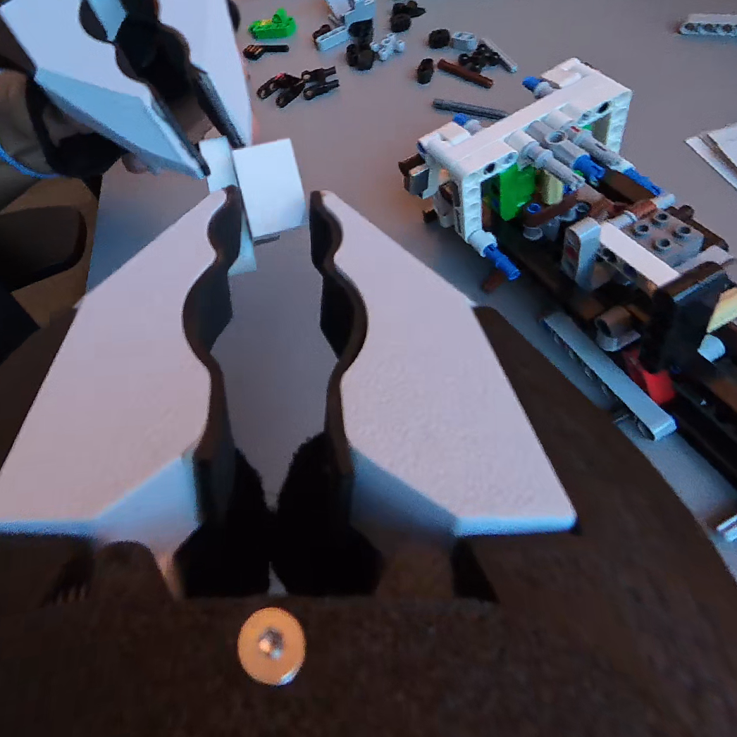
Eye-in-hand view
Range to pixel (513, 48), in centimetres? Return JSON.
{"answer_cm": 33}
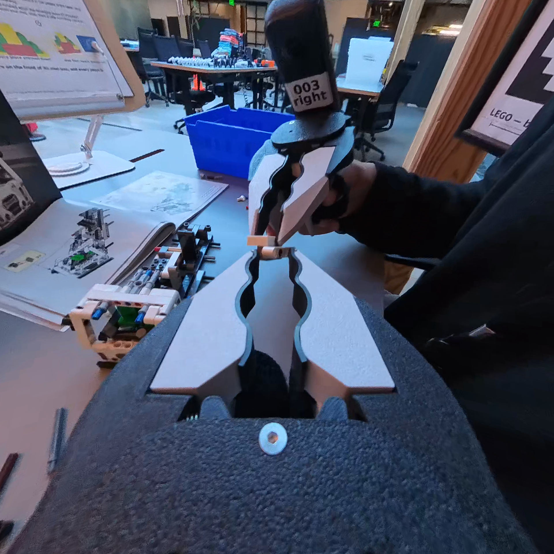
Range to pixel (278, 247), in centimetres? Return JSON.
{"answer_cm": 15}
